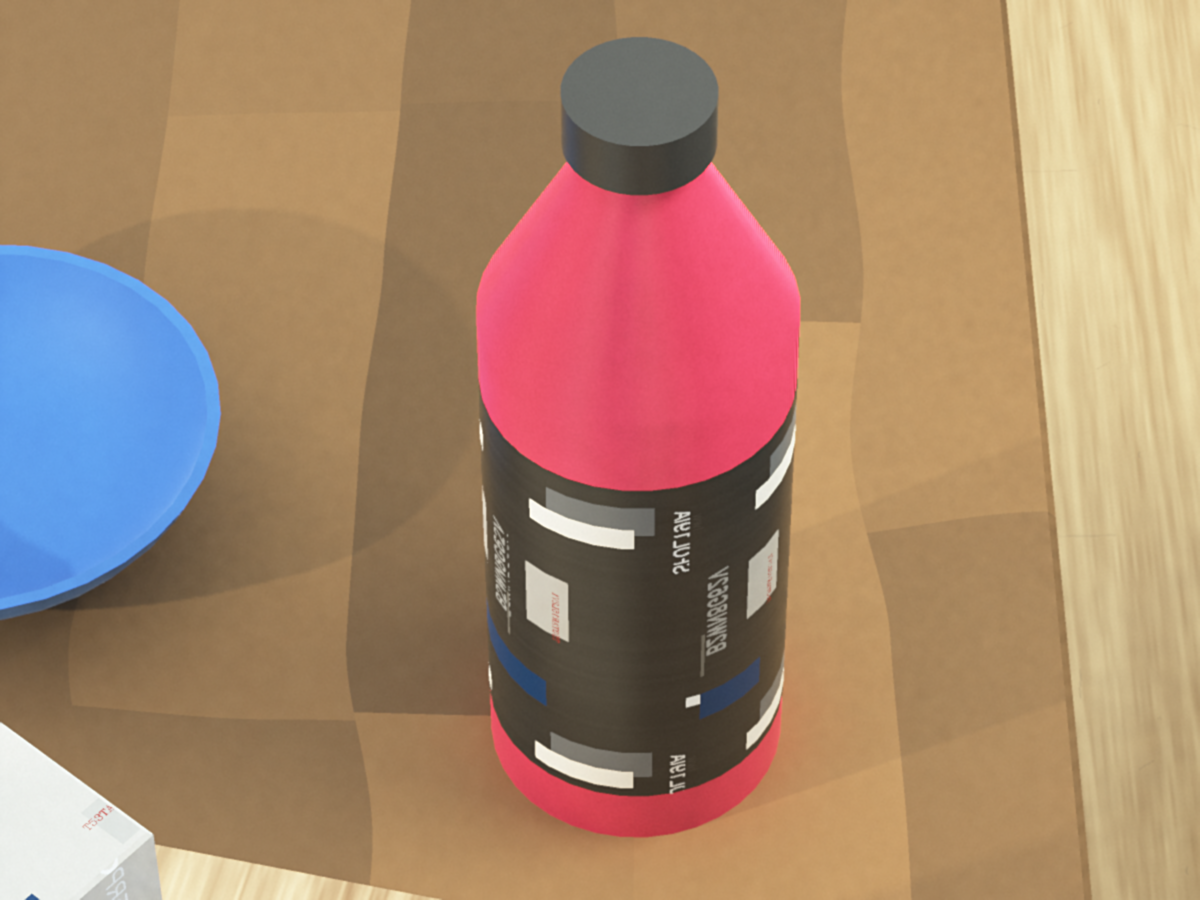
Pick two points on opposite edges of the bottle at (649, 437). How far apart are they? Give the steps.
Physical size ~ 6.4 cm
Edge pixels: (480, 437), (794, 437)
Apparent size = 794 - 480 = 314 px
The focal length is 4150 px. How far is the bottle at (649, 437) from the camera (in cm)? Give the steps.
Distance = focal length * physical size / apparent size = 4150 * 6.4 / 314 = 84.6 cm
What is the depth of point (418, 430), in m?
0.99
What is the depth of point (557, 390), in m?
0.81
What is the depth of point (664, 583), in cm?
84.3
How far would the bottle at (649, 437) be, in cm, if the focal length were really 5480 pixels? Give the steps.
Distance = focal length * physical size / apparent size = 5480 * 6.4 / 314 = 111.7 cm
